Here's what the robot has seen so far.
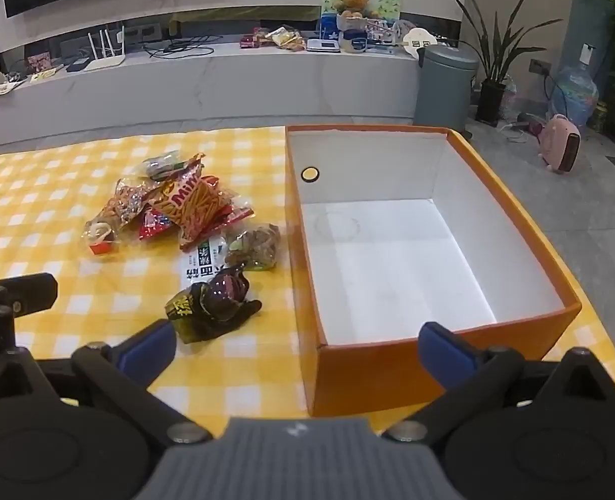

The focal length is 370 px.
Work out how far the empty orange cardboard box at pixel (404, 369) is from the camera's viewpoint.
Around 9.4 inches.
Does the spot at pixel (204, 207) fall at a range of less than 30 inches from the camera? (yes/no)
Yes.
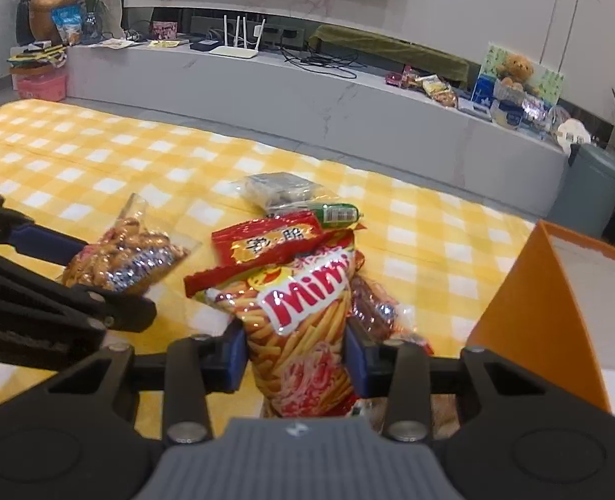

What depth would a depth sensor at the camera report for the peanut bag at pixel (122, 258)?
Around 6.3 inches.
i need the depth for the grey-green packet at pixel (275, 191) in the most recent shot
Its depth is about 12.9 inches.
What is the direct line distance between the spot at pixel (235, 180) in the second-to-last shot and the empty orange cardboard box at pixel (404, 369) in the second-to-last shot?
~14.9 inches
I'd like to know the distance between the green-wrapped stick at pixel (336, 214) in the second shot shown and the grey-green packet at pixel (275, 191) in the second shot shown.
That's roughly 2.3 inches.
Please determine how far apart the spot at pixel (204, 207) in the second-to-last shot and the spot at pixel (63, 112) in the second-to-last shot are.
Estimated: 64.5 inches.
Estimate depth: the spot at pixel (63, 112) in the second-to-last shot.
The camera is 57.4 inches from the spot at pixel (63, 112) in the second-to-last shot.
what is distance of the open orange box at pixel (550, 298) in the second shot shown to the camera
6.4 inches, roughly.
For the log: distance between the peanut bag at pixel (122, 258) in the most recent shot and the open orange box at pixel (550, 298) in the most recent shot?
The distance is about 8.4 inches.
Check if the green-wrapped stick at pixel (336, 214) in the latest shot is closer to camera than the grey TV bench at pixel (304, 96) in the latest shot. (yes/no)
Yes.
